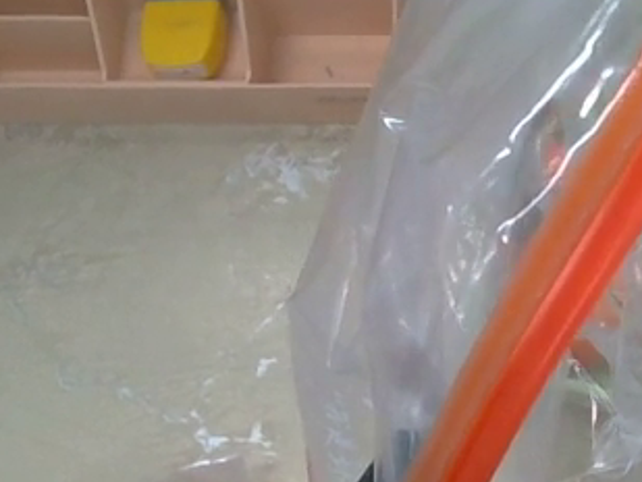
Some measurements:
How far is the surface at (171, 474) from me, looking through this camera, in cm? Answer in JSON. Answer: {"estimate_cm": 43.7}
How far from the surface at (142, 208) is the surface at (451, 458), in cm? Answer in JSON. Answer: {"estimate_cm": 44.4}
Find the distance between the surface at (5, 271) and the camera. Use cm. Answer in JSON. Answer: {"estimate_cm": 49.4}
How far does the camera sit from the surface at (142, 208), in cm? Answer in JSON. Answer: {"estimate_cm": 49.6}
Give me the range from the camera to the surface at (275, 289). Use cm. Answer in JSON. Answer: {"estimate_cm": 46.6}
